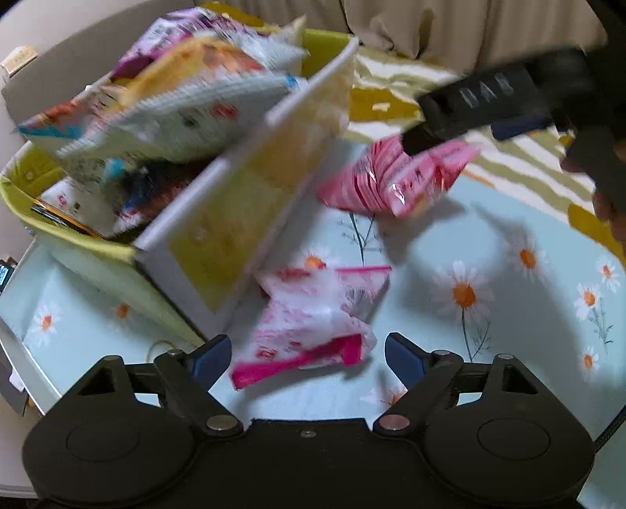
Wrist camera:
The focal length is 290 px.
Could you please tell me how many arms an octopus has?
An octopus has eight arms.
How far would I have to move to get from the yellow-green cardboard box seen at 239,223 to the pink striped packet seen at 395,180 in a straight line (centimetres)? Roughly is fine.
12
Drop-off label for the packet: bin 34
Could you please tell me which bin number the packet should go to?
The packet should go to bin 34.
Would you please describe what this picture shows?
A black gripper is over a light blue flowered surface with pink packets lying on it, beside an open box filled with colourful packets, while another black device with a hand near it reaches in from the right.
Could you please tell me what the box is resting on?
The box is resting on a pale blue surface printed with daisies.
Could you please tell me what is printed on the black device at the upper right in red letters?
The lettering on that black device is actually pale grey or white rather than red, and it appears to read "DAS".
